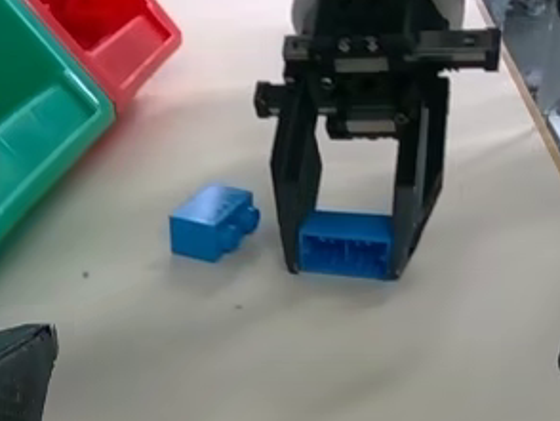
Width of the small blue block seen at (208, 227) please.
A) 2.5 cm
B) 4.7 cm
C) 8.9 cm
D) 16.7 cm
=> A
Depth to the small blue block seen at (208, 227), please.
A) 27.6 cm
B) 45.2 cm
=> A
